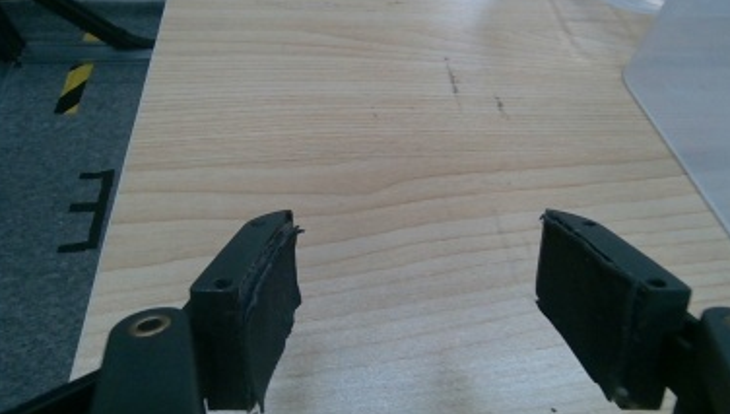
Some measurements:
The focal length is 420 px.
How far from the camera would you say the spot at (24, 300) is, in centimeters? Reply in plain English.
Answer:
The distance from the camera to the spot at (24, 300) is 70.0 cm.
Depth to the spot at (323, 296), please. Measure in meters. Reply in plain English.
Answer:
The estimated depth of the spot at (323, 296) from the camera is 0.142 m.
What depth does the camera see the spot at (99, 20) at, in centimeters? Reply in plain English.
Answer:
The spot at (99, 20) sits 103.2 cm from the camera.
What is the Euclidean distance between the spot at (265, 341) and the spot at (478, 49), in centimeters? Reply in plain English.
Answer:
The direct distance between the spot at (265, 341) and the spot at (478, 49) works out to 20.8 cm.
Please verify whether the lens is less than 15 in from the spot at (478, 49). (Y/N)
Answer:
Y
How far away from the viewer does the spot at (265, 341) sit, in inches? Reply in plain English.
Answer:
The range from the camera to the spot at (265, 341) is 3.1 in.
